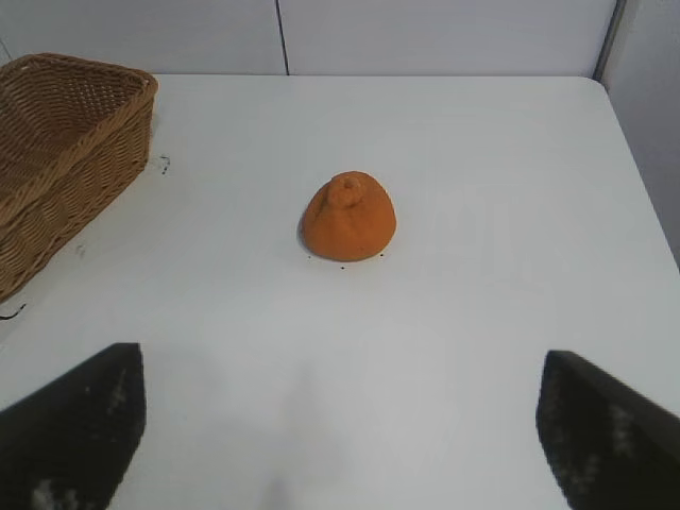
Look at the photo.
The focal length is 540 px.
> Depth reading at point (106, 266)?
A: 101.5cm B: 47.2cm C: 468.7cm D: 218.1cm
B
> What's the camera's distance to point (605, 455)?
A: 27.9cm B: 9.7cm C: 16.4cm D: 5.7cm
B
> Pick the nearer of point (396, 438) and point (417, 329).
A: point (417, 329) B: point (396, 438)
B
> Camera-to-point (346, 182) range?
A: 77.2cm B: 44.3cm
B
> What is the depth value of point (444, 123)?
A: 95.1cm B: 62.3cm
B
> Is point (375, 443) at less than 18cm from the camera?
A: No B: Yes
A
